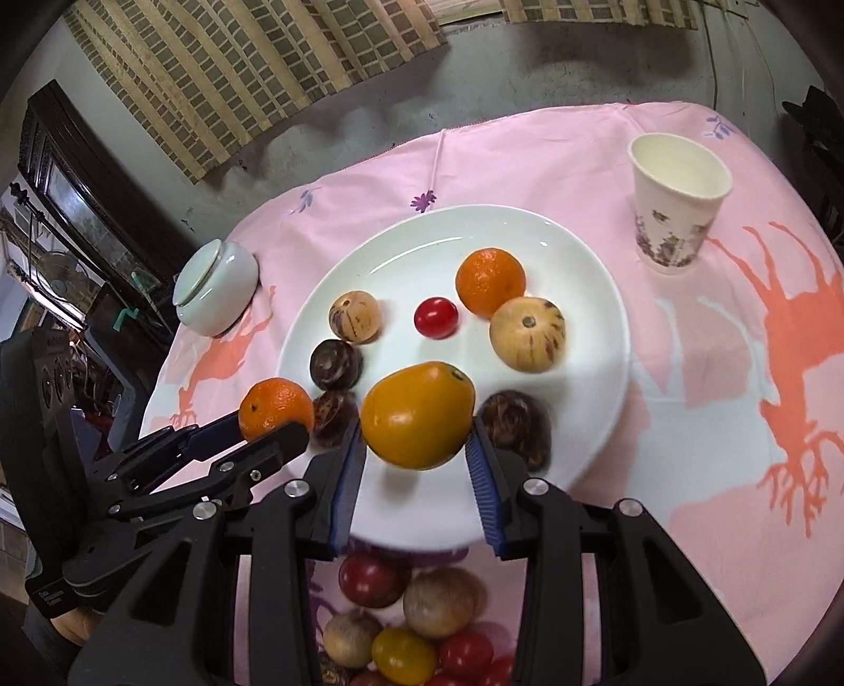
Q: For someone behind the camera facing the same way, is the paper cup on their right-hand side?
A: Yes
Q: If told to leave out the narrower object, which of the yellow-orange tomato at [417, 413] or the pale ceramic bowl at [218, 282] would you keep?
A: The pale ceramic bowl
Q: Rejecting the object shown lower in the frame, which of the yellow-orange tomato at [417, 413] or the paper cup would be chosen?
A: The paper cup
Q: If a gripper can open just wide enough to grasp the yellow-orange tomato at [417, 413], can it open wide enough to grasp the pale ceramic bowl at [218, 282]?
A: No
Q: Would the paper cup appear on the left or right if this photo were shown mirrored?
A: Left
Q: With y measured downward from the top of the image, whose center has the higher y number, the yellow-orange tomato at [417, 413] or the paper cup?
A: The yellow-orange tomato
